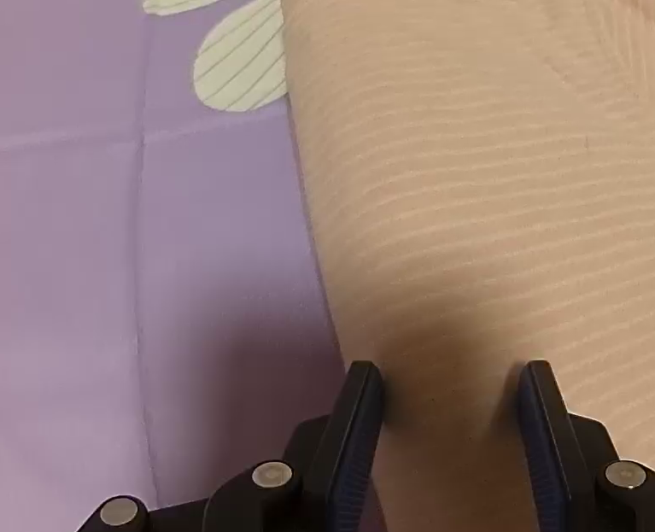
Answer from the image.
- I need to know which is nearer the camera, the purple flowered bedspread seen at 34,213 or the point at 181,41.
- the purple flowered bedspread seen at 34,213
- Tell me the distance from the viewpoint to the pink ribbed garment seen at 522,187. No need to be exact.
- 5 inches
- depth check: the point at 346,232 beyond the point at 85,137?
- nope
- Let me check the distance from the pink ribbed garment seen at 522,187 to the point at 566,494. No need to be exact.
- 4 inches
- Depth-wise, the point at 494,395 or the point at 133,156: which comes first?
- the point at 494,395
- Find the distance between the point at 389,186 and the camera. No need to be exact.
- 6 inches
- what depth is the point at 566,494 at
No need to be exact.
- 3 inches
